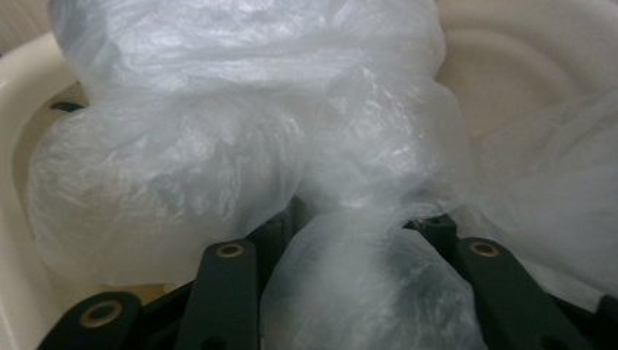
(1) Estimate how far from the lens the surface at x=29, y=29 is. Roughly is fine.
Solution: Approx. 26 cm.
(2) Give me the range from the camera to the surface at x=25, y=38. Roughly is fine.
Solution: Approx. 25 cm.
